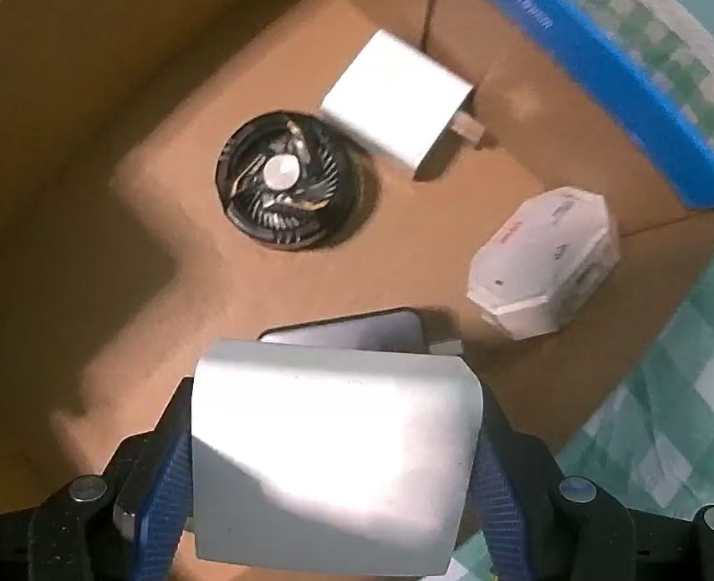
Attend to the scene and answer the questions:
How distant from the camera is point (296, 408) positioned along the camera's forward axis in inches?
3.93

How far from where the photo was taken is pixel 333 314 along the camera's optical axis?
0.764 feet

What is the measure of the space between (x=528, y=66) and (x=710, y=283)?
0.163 metres

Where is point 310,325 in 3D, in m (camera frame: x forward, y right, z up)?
(0.197, -0.018, -0.013)

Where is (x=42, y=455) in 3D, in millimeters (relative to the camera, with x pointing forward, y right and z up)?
(231, -168, -92)

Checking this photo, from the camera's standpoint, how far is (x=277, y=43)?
23.7cm

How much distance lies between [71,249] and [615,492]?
1.007ft

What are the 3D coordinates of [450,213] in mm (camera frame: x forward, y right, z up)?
(234, 43, 35)

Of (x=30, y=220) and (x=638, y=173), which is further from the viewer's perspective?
(x=30, y=220)

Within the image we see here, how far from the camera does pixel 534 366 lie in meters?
0.179

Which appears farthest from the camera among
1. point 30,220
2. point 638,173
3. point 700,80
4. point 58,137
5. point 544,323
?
point 700,80

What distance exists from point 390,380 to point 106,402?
0.620ft

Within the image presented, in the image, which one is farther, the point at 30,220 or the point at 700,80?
the point at 700,80

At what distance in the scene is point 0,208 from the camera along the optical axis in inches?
8.33

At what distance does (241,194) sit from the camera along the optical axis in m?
0.208

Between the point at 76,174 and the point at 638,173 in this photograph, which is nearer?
the point at 638,173

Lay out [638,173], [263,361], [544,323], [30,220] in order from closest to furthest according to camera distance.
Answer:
1. [263,361]
2. [638,173]
3. [544,323]
4. [30,220]

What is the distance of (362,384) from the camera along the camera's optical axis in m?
0.101

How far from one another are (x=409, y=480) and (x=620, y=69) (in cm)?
12.6

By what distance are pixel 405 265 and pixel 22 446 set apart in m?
0.226

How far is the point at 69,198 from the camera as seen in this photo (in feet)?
0.771

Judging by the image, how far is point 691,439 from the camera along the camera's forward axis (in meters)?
0.229
